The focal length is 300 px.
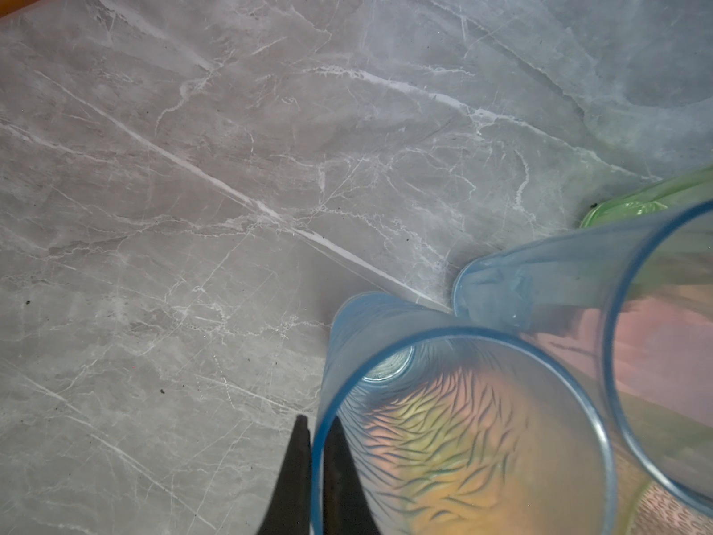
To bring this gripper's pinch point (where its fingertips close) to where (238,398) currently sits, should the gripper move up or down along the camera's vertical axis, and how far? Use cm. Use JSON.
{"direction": "down", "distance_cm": 4.3}

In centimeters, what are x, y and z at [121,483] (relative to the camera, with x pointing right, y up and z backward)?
(-18.1, -15.7, -21.2)

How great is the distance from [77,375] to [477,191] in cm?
33.1

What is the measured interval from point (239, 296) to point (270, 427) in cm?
9.5

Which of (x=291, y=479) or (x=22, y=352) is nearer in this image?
(x=291, y=479)

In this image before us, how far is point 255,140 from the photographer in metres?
0.22

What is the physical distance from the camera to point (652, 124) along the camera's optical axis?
9.41 inches

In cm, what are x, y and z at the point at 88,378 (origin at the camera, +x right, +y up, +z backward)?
(-20.8, -8.1, -20.9)

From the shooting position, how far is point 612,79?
23.7 centimetres

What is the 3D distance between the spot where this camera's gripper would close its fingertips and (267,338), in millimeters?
136

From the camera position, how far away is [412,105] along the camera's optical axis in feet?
0.74

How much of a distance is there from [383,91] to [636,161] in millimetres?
185

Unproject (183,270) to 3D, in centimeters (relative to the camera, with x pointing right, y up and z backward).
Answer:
(-13.3, -0.2, -21.4)

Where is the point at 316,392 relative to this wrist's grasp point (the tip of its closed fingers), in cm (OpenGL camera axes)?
(-1.9, -3.8, -12.7)

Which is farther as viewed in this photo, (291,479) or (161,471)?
(161,471)

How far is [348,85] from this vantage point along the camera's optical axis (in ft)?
0.73

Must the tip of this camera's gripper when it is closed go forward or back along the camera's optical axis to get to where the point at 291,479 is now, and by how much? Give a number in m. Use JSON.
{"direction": "back", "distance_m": 0.027}

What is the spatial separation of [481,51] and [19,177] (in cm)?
36.6

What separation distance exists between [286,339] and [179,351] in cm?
8.3

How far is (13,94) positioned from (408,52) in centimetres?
31.1

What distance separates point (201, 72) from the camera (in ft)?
0.70

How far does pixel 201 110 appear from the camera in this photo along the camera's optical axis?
0.21m

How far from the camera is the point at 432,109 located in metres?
0.23

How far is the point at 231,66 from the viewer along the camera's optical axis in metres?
0.22
